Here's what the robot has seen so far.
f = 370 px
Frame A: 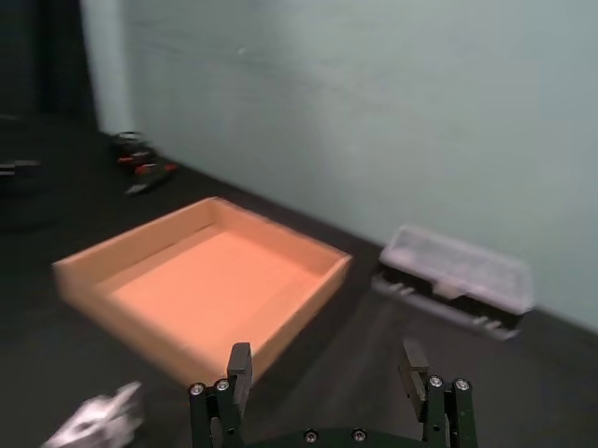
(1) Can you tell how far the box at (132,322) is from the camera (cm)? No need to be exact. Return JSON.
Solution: {"estimate_cm": 29}
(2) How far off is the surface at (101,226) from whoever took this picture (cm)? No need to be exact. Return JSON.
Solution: {"estimate_cm": 45}
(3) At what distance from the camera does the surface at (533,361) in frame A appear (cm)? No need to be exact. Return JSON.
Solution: {"estimate_cm": 37}
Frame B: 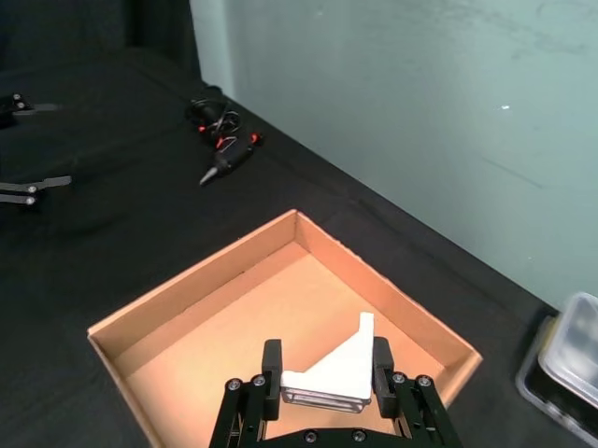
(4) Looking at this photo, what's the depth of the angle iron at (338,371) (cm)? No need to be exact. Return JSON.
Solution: {"estimate_cm": 15}
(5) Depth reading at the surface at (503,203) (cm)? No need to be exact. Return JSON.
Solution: {"estimate_cm": 61}
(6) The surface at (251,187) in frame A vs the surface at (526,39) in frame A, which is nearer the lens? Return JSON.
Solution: {"estimate": "surface at (526,39) in frame A"}
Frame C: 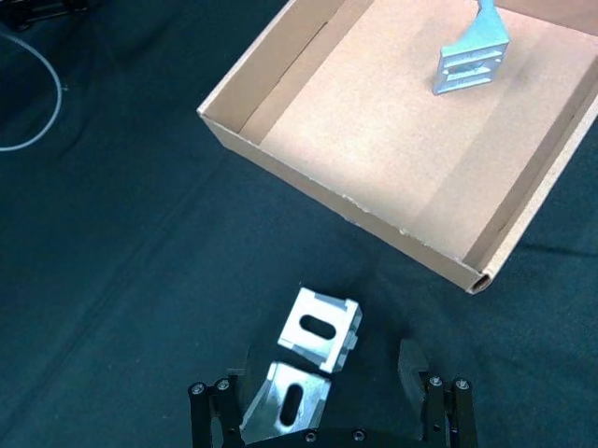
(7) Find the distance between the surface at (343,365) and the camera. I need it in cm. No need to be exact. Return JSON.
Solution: {"estimate_cm": 20}
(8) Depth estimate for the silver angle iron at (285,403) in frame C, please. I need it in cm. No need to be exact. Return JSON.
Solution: {"estimate_cm": 20}
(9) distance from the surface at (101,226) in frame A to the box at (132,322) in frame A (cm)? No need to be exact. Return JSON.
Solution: {"estimate_cm": 21}
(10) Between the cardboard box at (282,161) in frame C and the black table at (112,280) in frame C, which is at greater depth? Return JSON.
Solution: {"estimate": "black table"}
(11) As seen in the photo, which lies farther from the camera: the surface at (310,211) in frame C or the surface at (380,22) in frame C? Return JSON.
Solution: {"estimate": "surface at (380,22) in frame C"}
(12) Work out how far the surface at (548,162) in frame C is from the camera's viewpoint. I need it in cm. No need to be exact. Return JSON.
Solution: {"estimate_cm": 19}
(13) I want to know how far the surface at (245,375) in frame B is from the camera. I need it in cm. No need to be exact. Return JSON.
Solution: {"estimate_cm": 28}
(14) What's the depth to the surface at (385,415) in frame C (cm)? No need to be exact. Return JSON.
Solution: {"estimate_cm": 19}
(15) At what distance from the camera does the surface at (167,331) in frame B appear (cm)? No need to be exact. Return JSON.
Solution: {"estimate_cm": 30}
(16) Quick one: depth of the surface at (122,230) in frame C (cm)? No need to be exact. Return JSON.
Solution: {"estimate_cm": 27}
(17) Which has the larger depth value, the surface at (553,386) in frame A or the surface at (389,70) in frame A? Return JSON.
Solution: {"estimate": "surface at (389,70) in frame A"}
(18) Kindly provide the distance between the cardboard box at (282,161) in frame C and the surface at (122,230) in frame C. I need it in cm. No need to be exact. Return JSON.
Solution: {"estimate_cm": 14}
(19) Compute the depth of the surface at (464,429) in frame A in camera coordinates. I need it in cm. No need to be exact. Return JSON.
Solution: {"estimate_cm": 12}
